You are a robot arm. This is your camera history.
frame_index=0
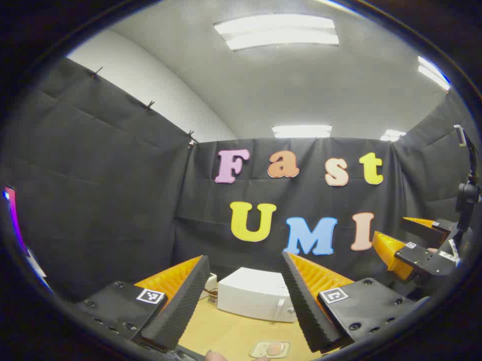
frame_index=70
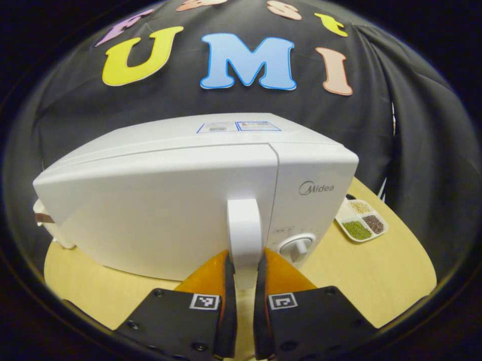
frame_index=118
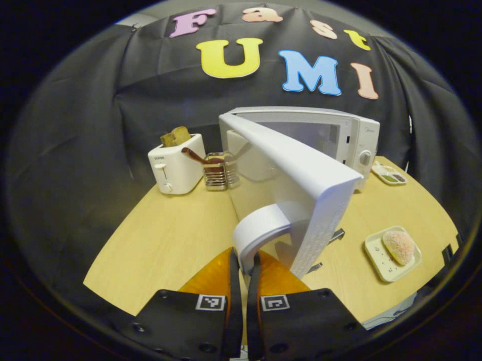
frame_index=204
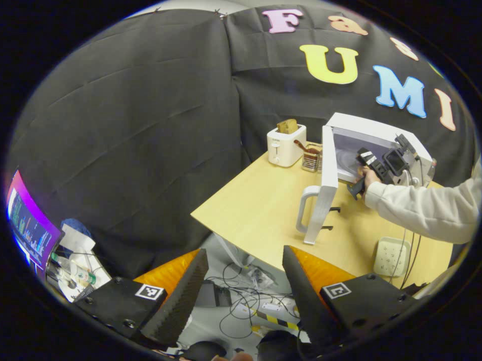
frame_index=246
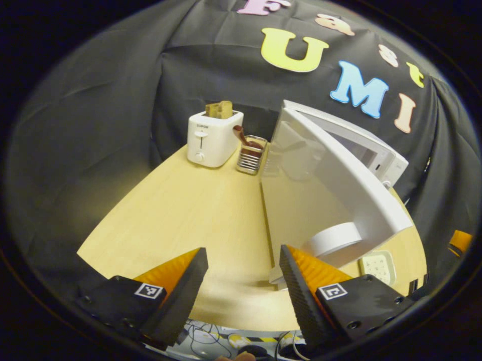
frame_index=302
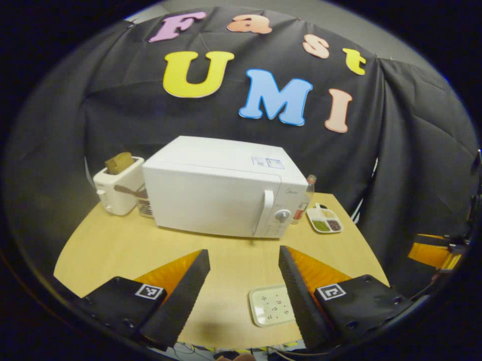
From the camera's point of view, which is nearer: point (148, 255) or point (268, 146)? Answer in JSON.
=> {"estimate": "point (148, 255)"}
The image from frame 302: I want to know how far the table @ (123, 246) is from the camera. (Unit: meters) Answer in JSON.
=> {"estimate_m": 0.39}
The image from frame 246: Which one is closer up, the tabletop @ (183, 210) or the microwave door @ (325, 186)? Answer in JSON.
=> {"estimate": "microwave door"}
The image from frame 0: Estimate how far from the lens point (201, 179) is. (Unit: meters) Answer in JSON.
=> {"estimate_m": 1.54}
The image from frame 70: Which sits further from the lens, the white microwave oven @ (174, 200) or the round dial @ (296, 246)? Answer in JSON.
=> {"estimate": "round dial"}
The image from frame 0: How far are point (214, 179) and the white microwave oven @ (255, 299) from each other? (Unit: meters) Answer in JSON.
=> {"estimate_m": 1.18}
